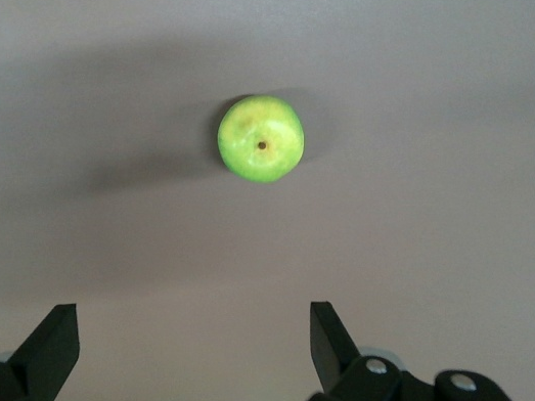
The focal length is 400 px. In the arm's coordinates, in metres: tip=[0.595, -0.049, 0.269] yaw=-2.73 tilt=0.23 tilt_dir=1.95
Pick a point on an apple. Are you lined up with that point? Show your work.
Apple: pixel (260, 131)
Going straight down, the gripper lands at: (209, 136)
Error right in the picture ≈ 0.048 m
Error up in the picture ≈ 0.022 m
Picture right, in the arm's axes = (cos(yaw), sin(yaw)) = (cos(-2.73), sin(-2.73)) = (-0.916, -0.400)
Picture up, in the arm's axes = (-sin(yaw), cos(yaw)) = (0.400, -0.916)
Move = error right × picture right + error up × picture up = 0.048 × (-0.916, -0.400) + 0.022 × (0.400, -0.916) = (-0.035, -0.039) m
Target = tip + move = (0.595, -0.049) + (-0.035, -0.039) = (0.560, -0.088) m
Distance to move = √((-0.035)² + (-0.039)²) = 0.052 m
Lined up (within 0.02 m)? 0.052 ≥ 0.02, so no
